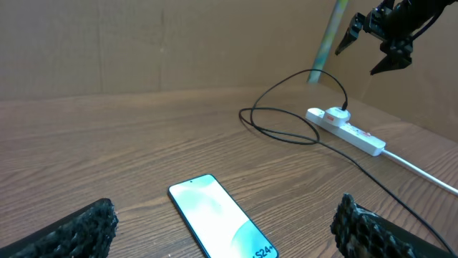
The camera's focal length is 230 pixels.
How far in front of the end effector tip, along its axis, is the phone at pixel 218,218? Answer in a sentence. Measured along the approach axis, the fingertips are short of the phone at pixel 218,218 by 14.8 centimeters.
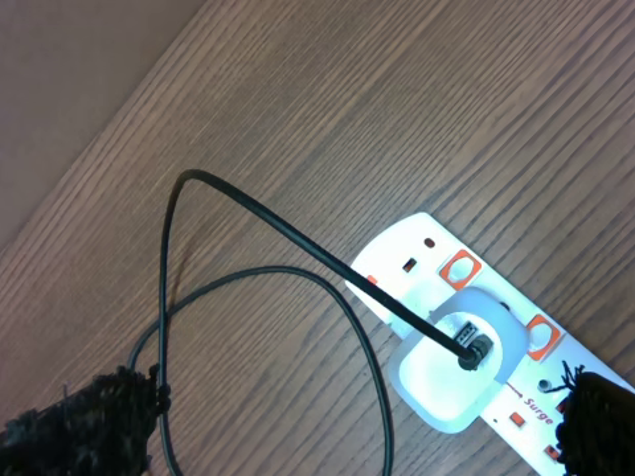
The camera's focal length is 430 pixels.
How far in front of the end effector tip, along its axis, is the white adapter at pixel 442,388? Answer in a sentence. Measured along the approach axis, the fingertips are short of the white adapter at pixel 442,388 by 8.6 centimeters.
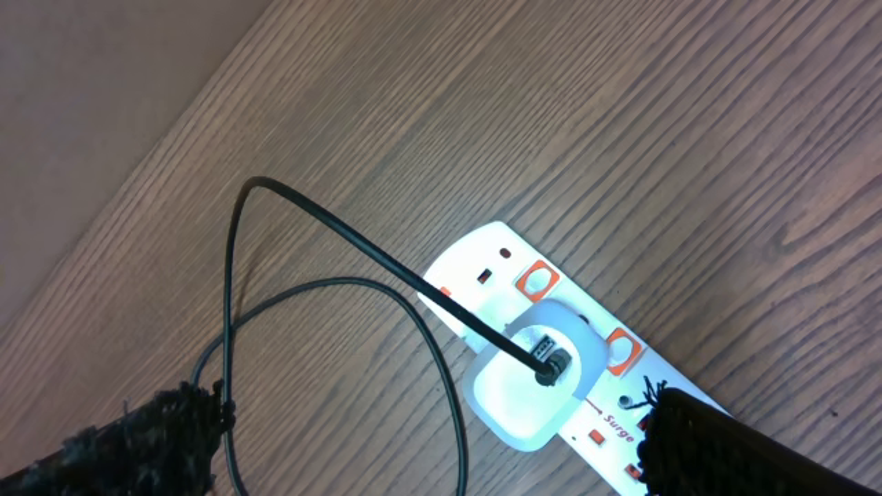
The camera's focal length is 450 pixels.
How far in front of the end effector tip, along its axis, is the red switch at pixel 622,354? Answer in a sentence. Measured along the approach axis, the fingertips are short of the red switch at pixel 622,354 by 11.1 centimeters.
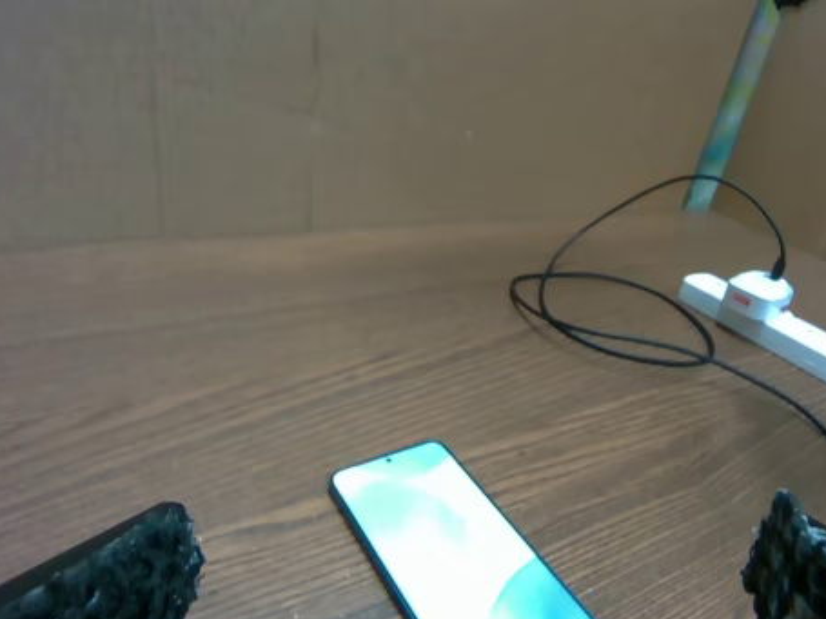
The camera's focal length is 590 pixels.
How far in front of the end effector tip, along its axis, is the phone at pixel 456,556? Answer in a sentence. Measured along the approach axis, the fingertips are short of the phone at pixel 456,556 by 14.6 centimeters.
